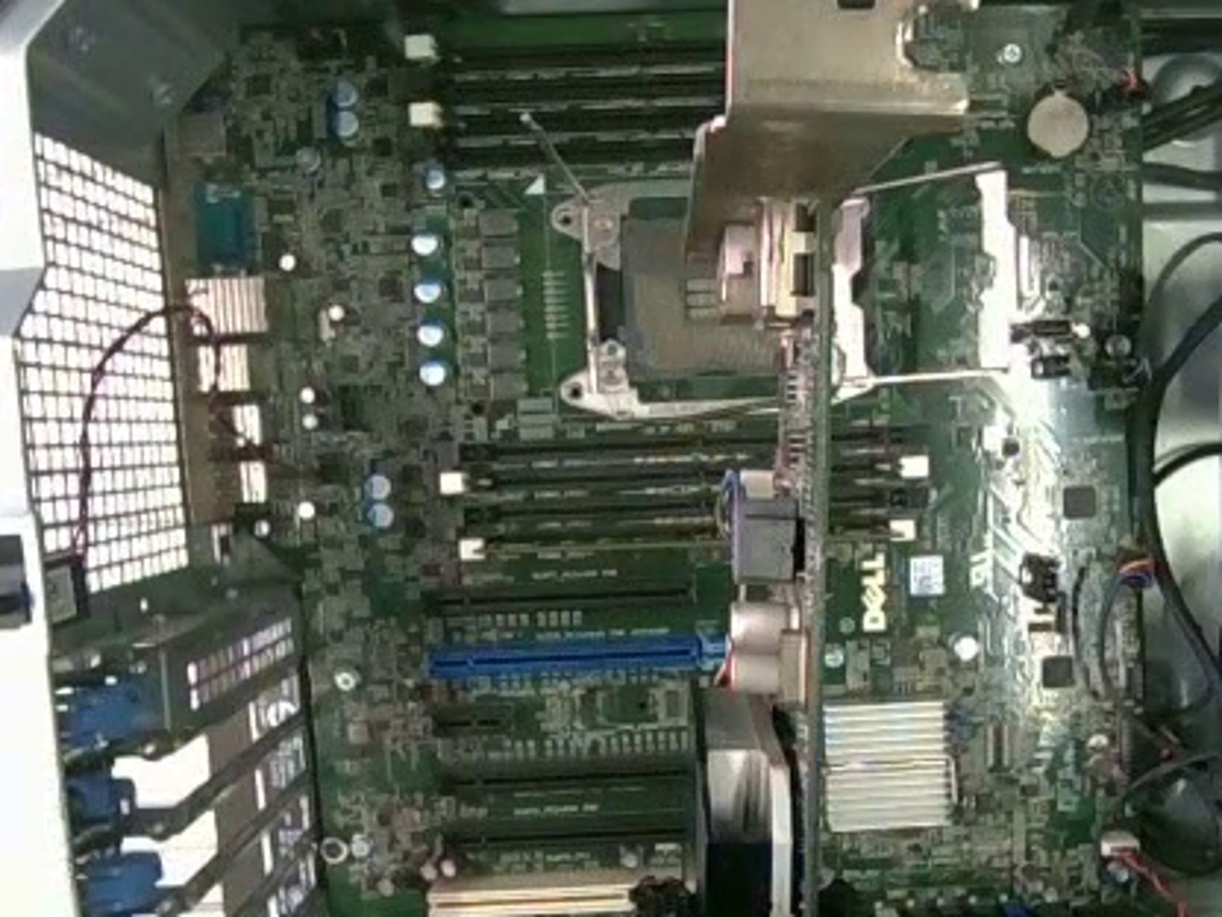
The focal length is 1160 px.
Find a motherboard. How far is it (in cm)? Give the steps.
Pixel: (503, 415)
Edges: (247, 529), (1122, 454)
Size in pixels = √((1122 - 247)² + (529 - 454)²) = 878 px
Real size ≈ 29.0 cm
Distance from the camera = focal length · real size / size in pixels = 1160 · 29.0 / 878 = 38.3 cm
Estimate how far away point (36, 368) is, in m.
0.245
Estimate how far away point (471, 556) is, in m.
0.367
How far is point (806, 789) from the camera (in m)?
0.137
